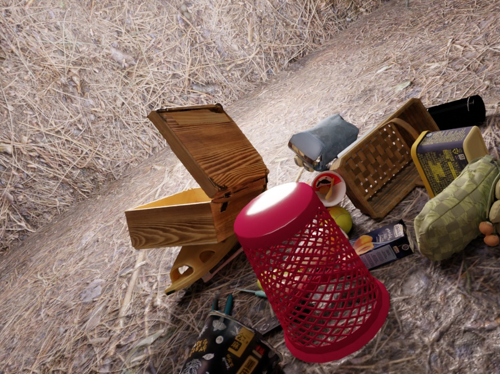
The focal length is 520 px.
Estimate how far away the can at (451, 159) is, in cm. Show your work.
Edge pixels: (417, 169), (483, 139)
Actual span across the line of sight ≈ 12.9 cm
Span in pixels = sqrt((483 - 417)^2 + (169 - 139)^2) = 72 px
Depth = focal length * actual span / span in pixels = 520 * 12.9 / 72 = 93.2 cm
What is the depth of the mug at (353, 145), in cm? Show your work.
Edge pixels: (379, 123), (333, 169)
Actual span across the line of sight ≈ 16.1 cm
Span in pixels = sqrt((379 - 333)^2 + (169 - 123)^2) = 65 px
Depth = focal length * actual span / span in pixels = 520 * 16.1 / 65 = 128.8 cm
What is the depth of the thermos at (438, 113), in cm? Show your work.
Edge pixels: (389, 117), (485, 112)
Actual span across the line of sight ≈ 22.9 cm
Span in pixels = sqrt((485 - 389)^2 + (117 - 112)^2) = 96 px
Depth = focal length * actual span / span in pixels = 520 * 22.9 / 96 = 124.0 cm
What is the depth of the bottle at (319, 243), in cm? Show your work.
Edge pixels: (341, 229), (304, 267)
Actual span across the line of sight ≈ 10.0 cm
Span in pixels = sqrt((341 - 304)^2 + (267 - 229)^2) = 53 px
Depth = focal length * actual span / span in pixels = 520 * 10.0 / 53 = 98.1 cm
